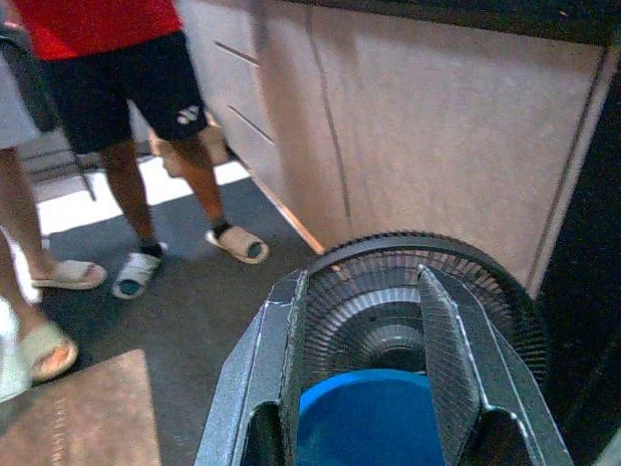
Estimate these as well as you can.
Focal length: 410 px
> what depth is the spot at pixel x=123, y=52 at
97.2 centimetres
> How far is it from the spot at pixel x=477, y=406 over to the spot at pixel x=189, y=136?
115.2 centimetres
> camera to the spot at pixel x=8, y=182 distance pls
111.3 centimetres
